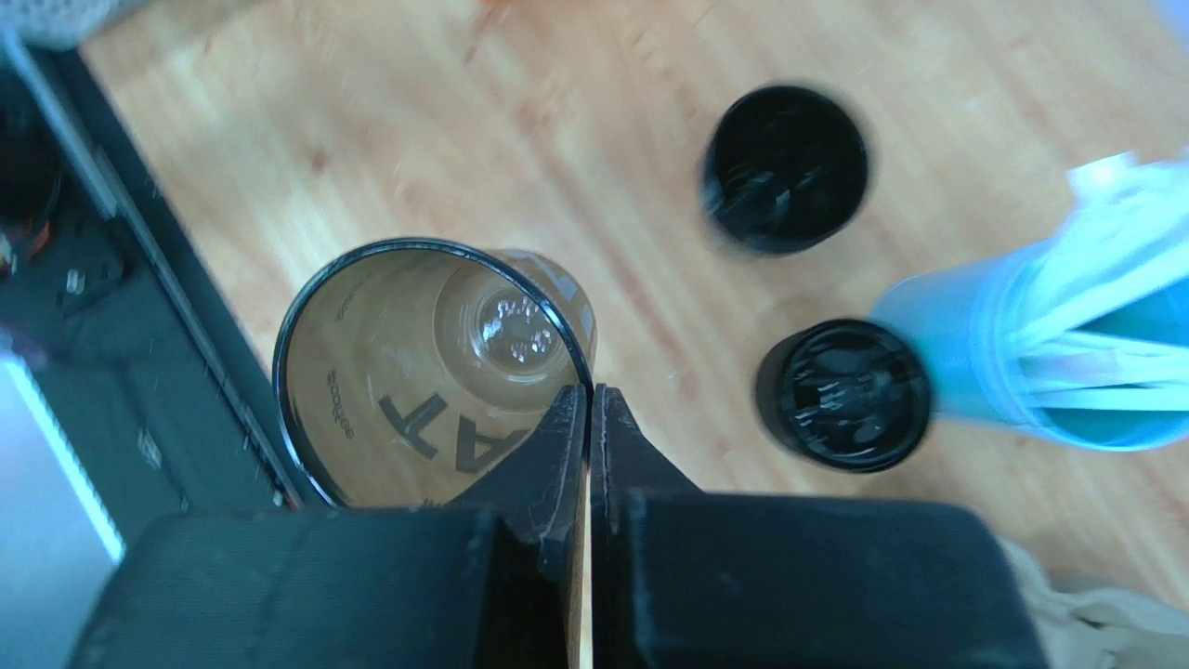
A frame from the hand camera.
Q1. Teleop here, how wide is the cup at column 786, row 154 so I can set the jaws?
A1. 8.8 centimeters, roughly.

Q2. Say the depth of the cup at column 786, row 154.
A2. 35.3 centimeters, roughly.

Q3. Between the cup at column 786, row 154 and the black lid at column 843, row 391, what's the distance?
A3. roughly 14.5 centimeters

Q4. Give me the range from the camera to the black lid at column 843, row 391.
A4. Around 35.8 centimeters.

